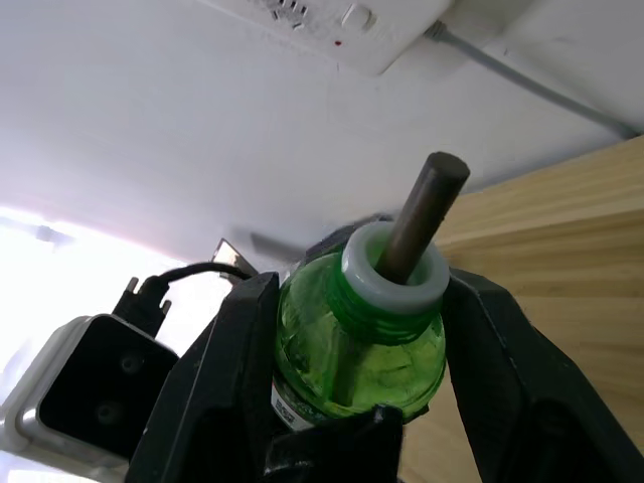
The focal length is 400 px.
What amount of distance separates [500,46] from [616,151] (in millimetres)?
104

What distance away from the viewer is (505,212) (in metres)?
0.335

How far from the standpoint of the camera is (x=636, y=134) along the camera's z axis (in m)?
0.265

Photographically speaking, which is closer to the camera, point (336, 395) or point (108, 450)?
point (336, 395)

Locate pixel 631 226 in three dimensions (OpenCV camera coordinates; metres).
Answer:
(0.189, -0.007, 0.234)

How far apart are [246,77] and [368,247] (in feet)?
1.265

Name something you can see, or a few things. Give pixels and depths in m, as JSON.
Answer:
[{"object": "green bottle", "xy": [357, 338], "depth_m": 0.082}]

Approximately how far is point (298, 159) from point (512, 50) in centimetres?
33.5

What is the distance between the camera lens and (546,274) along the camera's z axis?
27.9 cm

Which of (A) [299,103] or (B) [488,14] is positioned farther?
(A) [299,103]

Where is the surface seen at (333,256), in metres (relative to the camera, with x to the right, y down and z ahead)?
(0.003, 0.004, 0.092)

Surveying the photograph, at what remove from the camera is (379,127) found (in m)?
0.424

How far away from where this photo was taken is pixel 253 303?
0.080m

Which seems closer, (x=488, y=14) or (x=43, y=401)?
(x=43, y=401)

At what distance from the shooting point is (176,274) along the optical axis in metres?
0.187

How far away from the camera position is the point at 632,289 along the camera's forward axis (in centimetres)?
22.2

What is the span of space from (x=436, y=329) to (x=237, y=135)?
497mm

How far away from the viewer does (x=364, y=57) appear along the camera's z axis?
24.3 cm
